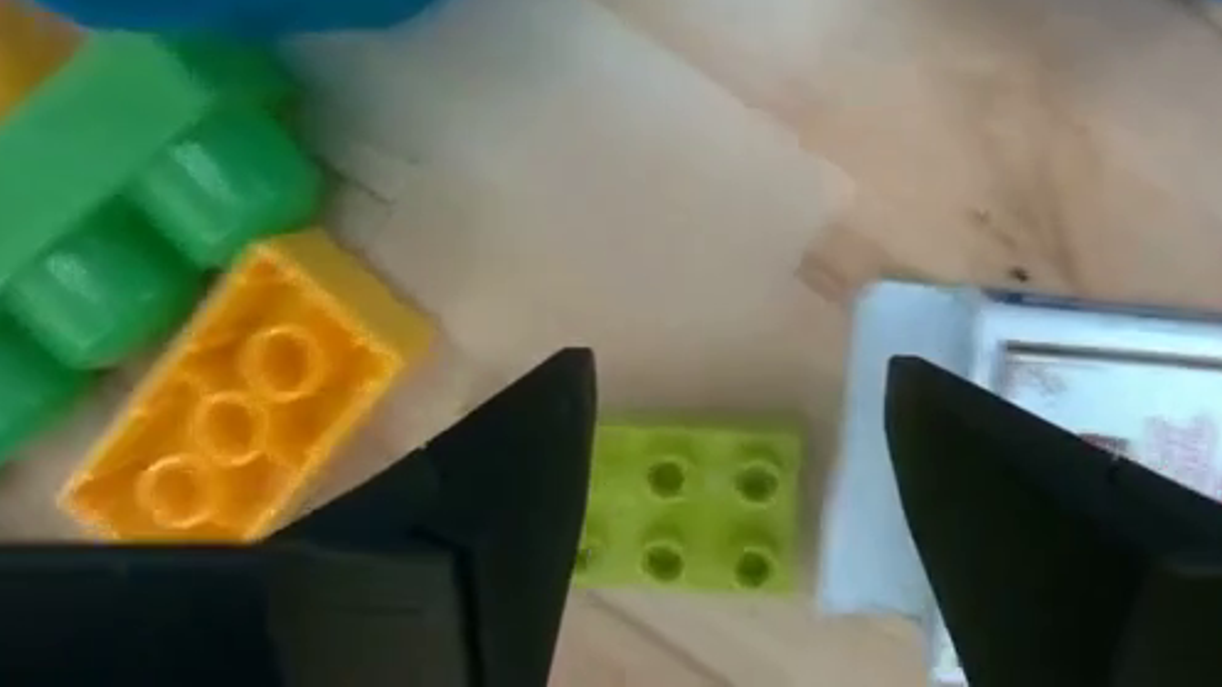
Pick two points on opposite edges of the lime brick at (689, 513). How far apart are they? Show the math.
Actual span ≈ 3.1 cm
Opposite edges: (685, 589), (694, 422)
Span in pixels = sqrt((694 - 685)^2 + (589 - 422)^2) = 167 px
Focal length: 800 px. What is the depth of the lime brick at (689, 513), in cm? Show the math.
Distance from the camera = focal length * actual span / span in pixels = 800 * 3.1 / 167 = 14.9 cm
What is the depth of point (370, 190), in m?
0.15
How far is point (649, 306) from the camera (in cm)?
15.2
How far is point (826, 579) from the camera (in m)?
0.15
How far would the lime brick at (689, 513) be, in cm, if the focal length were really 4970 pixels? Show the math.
Distance from the camera = focal length * actual span / span in pixels = 4970 * 3.1 / 167 = 92.3 cm
